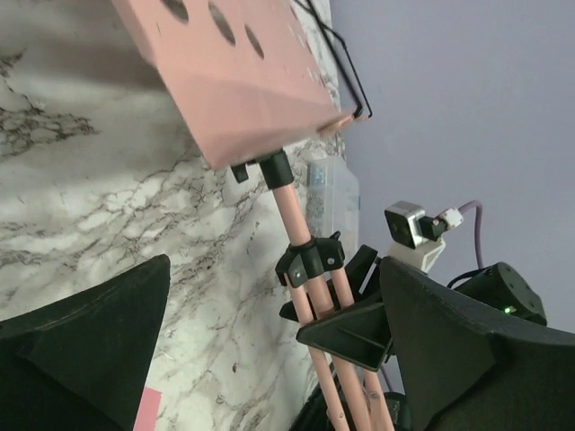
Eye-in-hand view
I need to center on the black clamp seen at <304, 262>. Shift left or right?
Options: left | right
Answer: right
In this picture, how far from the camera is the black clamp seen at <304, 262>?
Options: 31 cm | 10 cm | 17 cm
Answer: 31 cm
